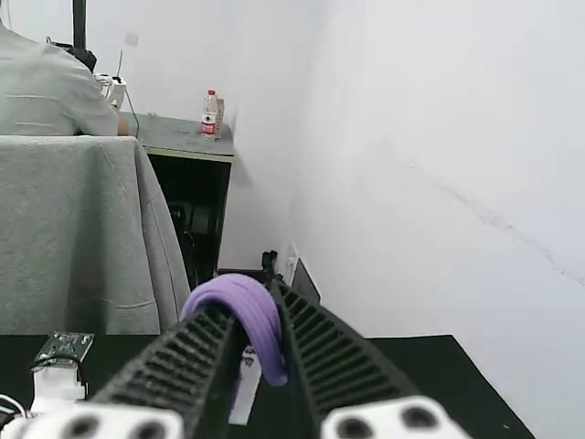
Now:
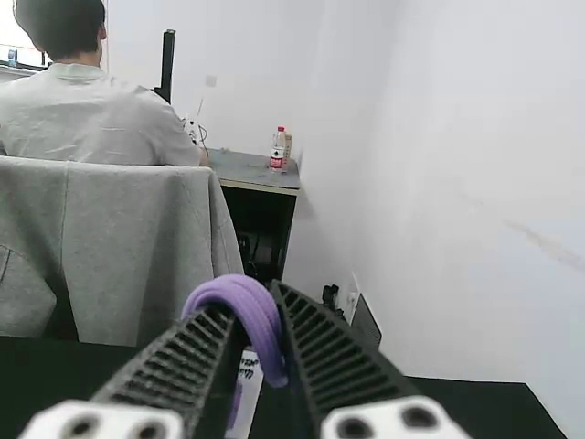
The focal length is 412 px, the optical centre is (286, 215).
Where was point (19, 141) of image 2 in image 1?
out of view
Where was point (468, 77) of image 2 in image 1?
[397, 40]
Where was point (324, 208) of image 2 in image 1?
[259, 175]
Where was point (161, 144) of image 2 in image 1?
[77, 112]
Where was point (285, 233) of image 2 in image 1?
[221, 201]
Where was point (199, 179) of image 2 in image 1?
[124, 150]
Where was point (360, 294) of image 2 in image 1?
[299, 259]
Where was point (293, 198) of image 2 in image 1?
[228, 165]
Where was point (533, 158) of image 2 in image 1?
[458, 123]
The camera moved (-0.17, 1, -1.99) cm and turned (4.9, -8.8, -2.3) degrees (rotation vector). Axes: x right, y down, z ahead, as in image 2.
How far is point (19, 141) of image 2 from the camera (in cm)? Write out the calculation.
In image 1: out of view, so can't triangulate
Depth ≈ 87.1 cm
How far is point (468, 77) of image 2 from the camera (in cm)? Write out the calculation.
In image 1: (397, 40)
Lens distortion: small
With the camera's turn undone = (397, 40) rotated by (-4.9, 8.8, 2.3) degrees = (470, 78)
Parallax in x = 470 - 468 = 2 px, too small to triangulate
Depth ≈ 105.0 cm
